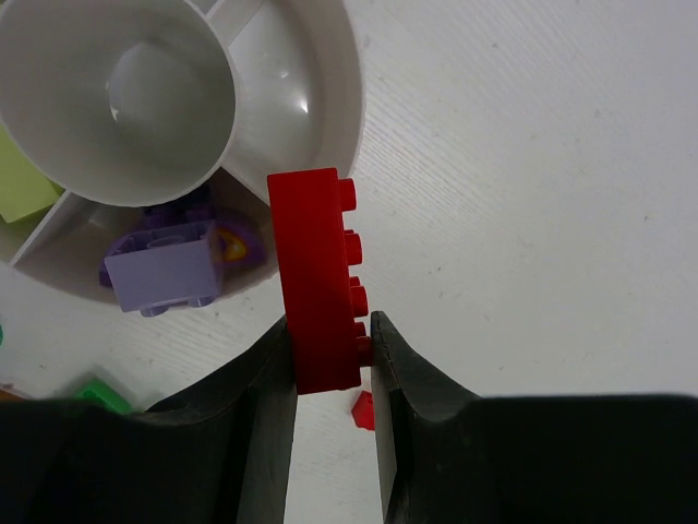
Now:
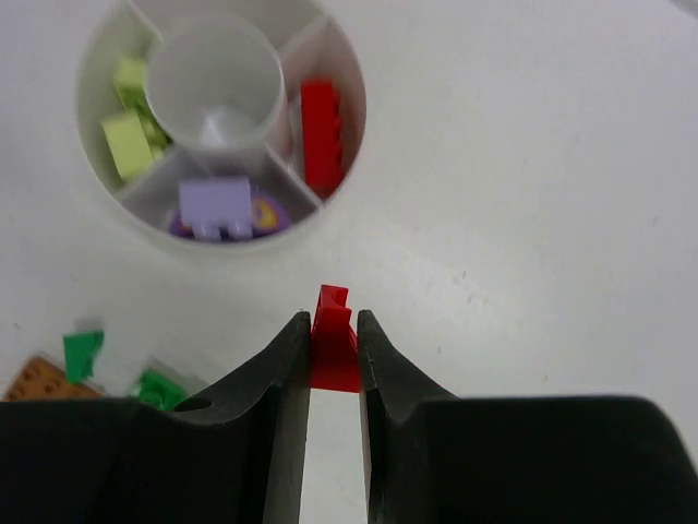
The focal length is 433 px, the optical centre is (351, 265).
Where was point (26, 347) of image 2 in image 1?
out of view
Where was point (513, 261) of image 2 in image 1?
[490, 255]
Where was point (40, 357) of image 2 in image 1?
out of view
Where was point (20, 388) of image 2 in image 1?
out of view
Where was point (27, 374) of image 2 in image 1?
out of view
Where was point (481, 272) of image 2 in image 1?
[455, 265]
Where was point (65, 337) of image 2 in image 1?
out of view
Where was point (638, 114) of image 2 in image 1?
[665, 90]
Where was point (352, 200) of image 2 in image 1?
hidden
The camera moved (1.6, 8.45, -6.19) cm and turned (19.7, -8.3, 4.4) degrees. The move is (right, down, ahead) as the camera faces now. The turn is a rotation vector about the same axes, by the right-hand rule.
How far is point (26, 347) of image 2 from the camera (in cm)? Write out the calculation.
In image 1: out of view, so can't triangulate
Estimated depth ~ 29.1 cm
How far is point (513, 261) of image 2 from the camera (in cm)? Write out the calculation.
In image 1: (490, 255)
Lens distortion: small
Corrected for the turn = (490, 255) rotated by (-19.7, 8.3, -4.4) degrees = (578, 398)
Disparity in y = 398 - 261 = 137 px
Pixels from centre = 398 - 265 = 133 px
Depth = (focal length * move down - pixels from centre * move ahead) / disparity = (433 * 8.45 - 133 * (-6.19)) / 137 = (3658.85 - (-823.27)) / 137 = 4482.12 / 137 = 32.7 cm
